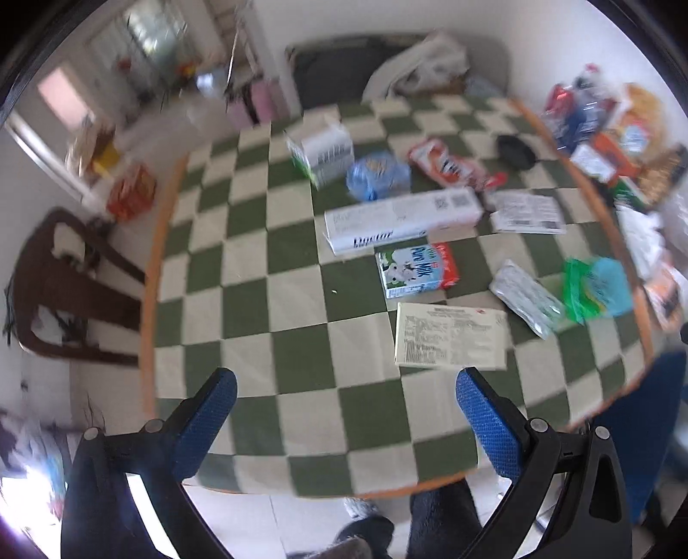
[INFO] sensor-to-point at (x=451, y=437) distance: 24.1cm
[INFO] depth of the silver foil pack @ (x=525, y=299): 27.9cm
[INFO] the printed paper sheet @ (x=449, y=342) distance to camera: 27.9cm
[INFO] viewer distance to the point at (x=452, y=329): 28.3cm
[INFO] the red wrapper @ (x=452, y=166) depth from viewpoint: 36.0cm
